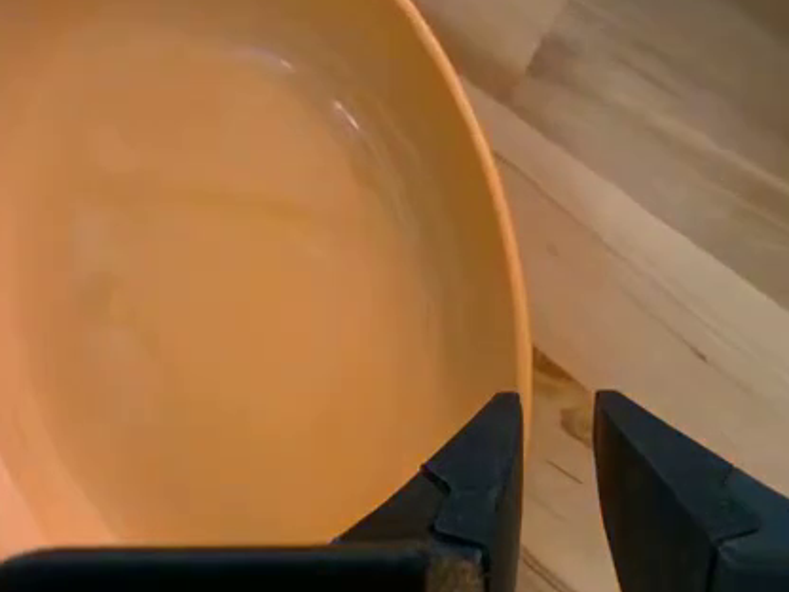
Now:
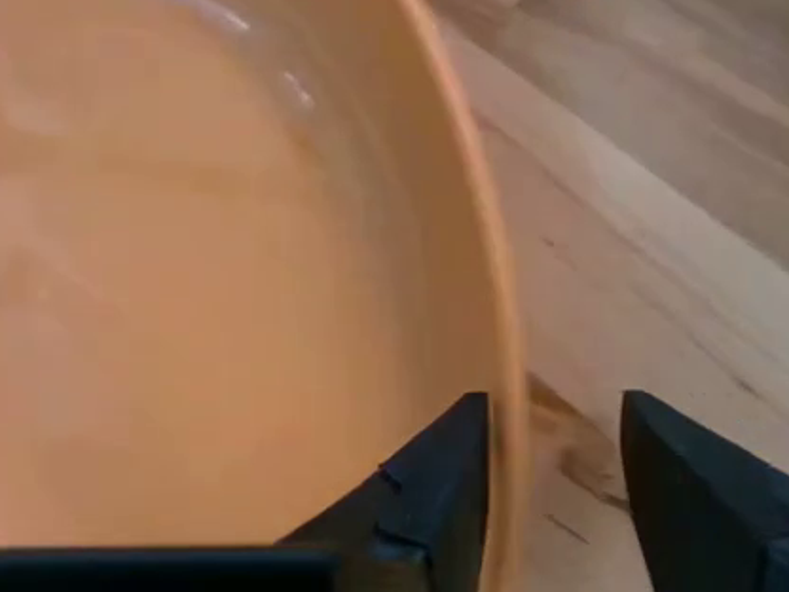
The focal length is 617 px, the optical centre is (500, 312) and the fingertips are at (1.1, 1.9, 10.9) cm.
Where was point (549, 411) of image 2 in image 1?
[550, 379]
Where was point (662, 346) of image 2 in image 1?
[636, 326]
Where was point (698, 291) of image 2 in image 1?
[663, 284]
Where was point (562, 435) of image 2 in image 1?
[561, 398]
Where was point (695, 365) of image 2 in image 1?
[661, 340]
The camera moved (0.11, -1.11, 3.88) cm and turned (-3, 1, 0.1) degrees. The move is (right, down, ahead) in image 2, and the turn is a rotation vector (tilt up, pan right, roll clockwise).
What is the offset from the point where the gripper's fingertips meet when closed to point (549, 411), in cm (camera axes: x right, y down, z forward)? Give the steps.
Same point in image 1: (550, 379)
Lens distortion: small
Without the rotation = (550, 379) rotated by (3, -1, -0.1) degrees = (539, 346)
Shift in y = 346 − 411 = -65 px
Pixels from centre = 346 − 312 = 34 px
Depth = (focal length × move down − pixels from centre × move ahead) / shift = (617 × (-1.11) − 34 × 3.88) / (-65) = (-684.87 − 131.92) / (-65) = -816.79 / (-65) = 12.6 cm
Right of the camera = (x − centre x) × depth / focal length = (549 − 500) × 12.6 / 617 = 1.0 cm
Down from the camera = (y − centre y) × depth / focal length = (411 − 312) × 12.6 / 617 = 2.0 cm
Offset = (right, down, depth) − fingertips = (1.0, 2.0, 12.6) − (1.1, 1.9, 10.9) = (-0.1, 0.1, 1.7) cm
Between the fingers? no
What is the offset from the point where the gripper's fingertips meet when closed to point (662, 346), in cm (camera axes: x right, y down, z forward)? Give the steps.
Same point in image 1: (636, 326)
Lens distortion: small
Without the rotation = (636, 326) rotated by (3, -1, -0.1) degrees = (625, 293)
Shift in y = 293 − 346 = -53 px
Pixels from centre = 293 − 312 = -19 px
Depth = (focal length × move down − pixels from centre × move ahead) / shift = (617 × (-1.11) − (-19) × 3.88) / (-53) = (-684.87 − (-73.72)) / (-53) = -611.15 / (-53) = 11.5 cm
Right of the camera = (x − centre x) × depth / focal length = (662 − 500) × 11.5 / 617 = 3.0 cm
Down from the camera = (y − centre y) × depth / focal length = (346 − 312) × 11.5 / 617 = 0.6 cm
Offset = (right, down, depth) − fingertips = (3.0, 0.6, 11.5) − (1.1, 1.9, 10.9) = (1.9, -1.3, 0.6) cm
Between the fingers? maybe
